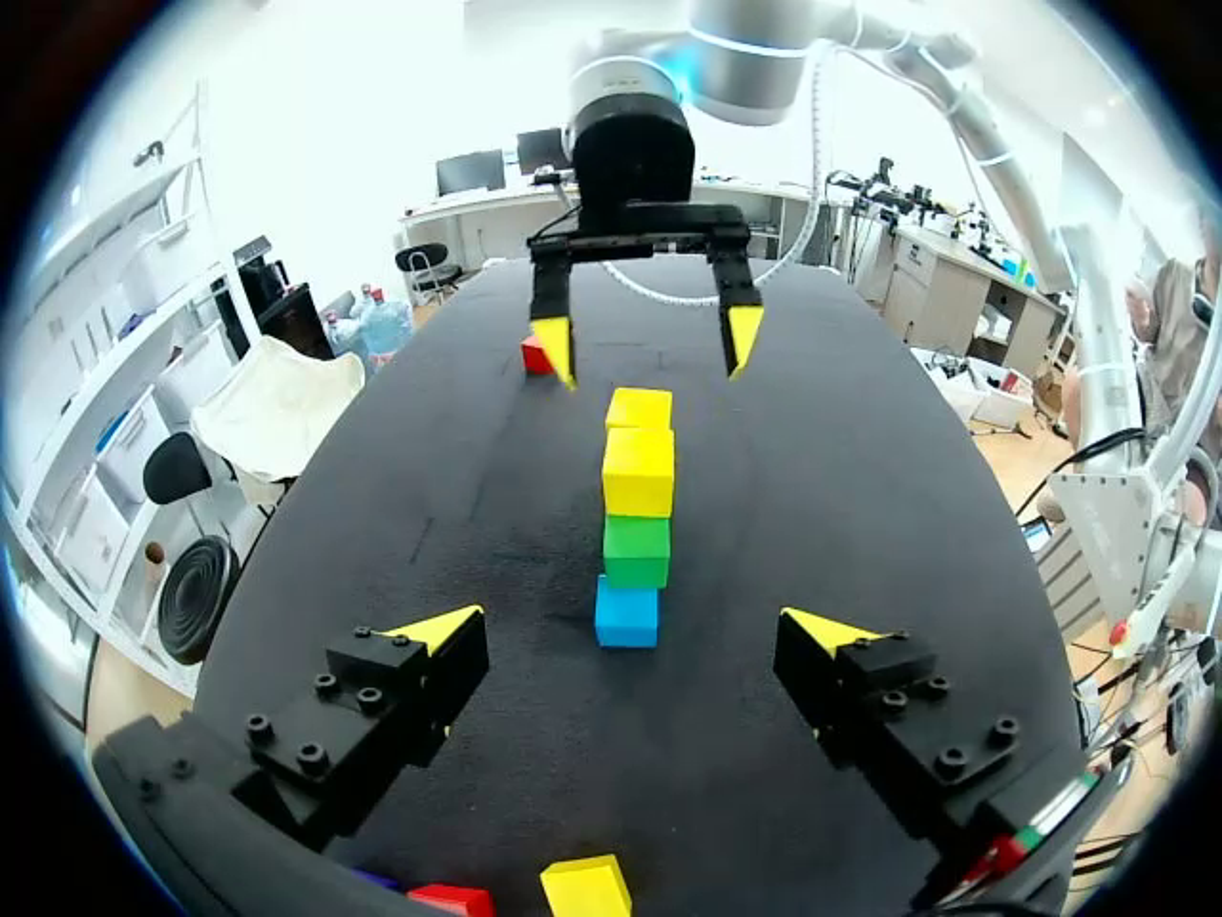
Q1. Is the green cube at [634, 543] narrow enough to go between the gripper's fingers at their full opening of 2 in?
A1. yes

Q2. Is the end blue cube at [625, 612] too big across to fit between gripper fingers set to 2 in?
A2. no

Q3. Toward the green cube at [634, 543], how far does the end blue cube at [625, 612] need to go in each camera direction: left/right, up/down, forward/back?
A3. right 0.2 in / up 1.4 in / back 0.2 in

